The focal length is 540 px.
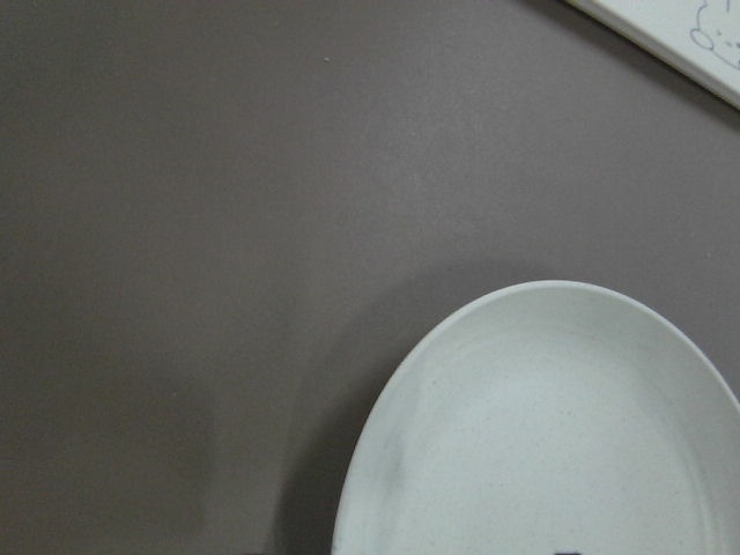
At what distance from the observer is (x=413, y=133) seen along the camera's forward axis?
0.780 ft

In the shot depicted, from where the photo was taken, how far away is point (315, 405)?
0.19 m

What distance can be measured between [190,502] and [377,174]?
0.466 feet

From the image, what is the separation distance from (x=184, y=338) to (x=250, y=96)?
99mm

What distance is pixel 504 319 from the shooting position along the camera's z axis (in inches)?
8.42

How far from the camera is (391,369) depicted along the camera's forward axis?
20.8 cm

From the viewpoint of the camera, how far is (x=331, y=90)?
0.749 feet

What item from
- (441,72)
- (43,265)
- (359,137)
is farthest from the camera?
(441,72)

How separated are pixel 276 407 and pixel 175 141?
105mm

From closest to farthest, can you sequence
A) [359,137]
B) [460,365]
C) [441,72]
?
[460,365] → [359,137] → [441,72]

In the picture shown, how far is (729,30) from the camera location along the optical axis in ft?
1.12

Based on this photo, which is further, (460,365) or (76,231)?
(460,365)

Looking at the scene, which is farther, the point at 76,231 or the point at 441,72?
the point at 441,72

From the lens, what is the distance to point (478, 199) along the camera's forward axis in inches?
9.53

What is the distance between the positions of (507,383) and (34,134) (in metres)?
0.20

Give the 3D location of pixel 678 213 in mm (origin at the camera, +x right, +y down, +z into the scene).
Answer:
(164, -36, 286)

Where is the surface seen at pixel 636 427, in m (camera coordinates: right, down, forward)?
(0.117, 0.064, 0.235)

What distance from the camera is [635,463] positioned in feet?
0.76

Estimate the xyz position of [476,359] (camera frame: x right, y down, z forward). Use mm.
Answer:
(42, 31, 212)

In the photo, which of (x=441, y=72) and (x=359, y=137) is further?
(x=441, y=72)

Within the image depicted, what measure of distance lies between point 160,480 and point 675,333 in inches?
8.21

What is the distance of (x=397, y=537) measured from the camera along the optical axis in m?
0.19

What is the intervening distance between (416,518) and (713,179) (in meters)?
0.25
